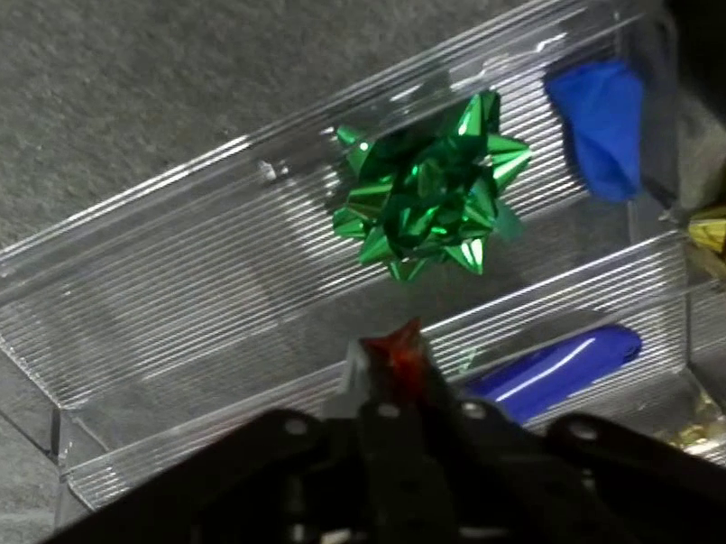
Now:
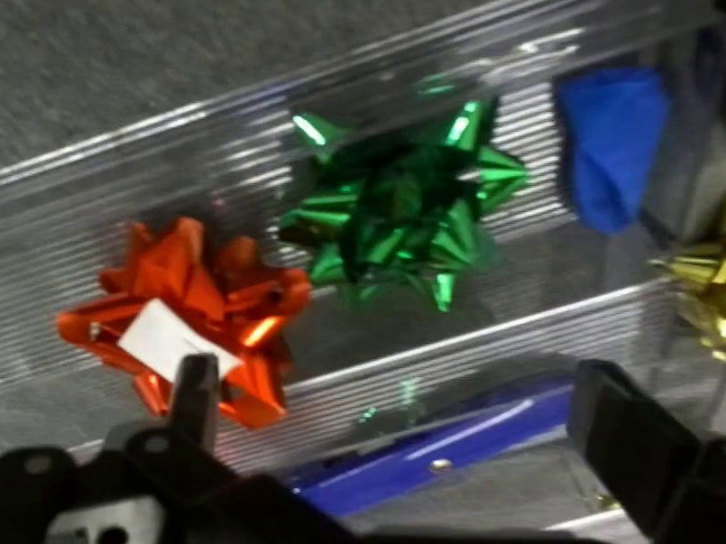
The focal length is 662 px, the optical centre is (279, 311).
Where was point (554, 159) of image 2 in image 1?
[558, 143]
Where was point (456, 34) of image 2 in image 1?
[456, 51]
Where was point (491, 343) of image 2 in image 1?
[528, 303]
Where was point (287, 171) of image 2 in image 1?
[334, 175]
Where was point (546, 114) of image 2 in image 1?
[543, 106]
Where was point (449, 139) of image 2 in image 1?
[460, 129]
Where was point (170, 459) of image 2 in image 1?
on the gripper
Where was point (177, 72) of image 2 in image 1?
[242, 105]
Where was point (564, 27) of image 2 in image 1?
[544, 35]
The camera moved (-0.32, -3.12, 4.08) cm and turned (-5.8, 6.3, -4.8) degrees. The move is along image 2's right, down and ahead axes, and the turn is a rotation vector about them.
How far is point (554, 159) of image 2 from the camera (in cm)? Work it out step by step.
Same point in image 1: (558, 143)
Lens distortion: small
With the camera's turn undone = (558, 143) rotated by (5.8, -6.3, 4.8) degrees = (498, 99)
Parallax in y = 99 - 159 = -60 px
Pixels from centre = 99 - 311 = -212 px
Depth = (focal length × move down - pixels from centre × move ahead) / parallax = (662 × (-3.12) - (-212) × 4.08) / (-60) = (-2065.44 - (-864.96)) / (-60) = -1200.48 / (-60) = 20.0 cm
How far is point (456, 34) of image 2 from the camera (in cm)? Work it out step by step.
Same point in image 1: (456, 51)
Lens distortion: small
With the camera's turn undone = (456, 51) rotated by (5.8, -6.3, 4.8) degrees = (410, -9)
Parallax in x = 410 - 456 = -46 px
Pixels from centre = 410 - 279 = 131 px
Depth = (focal length × move right - pixels from centre × move ahead) / parallax = (662 × (-0.32) - 131 × 4.08) / (-46) = (-211.84 - 534.48) / (-46) = -746.32 / (-46) = 16.2 cm
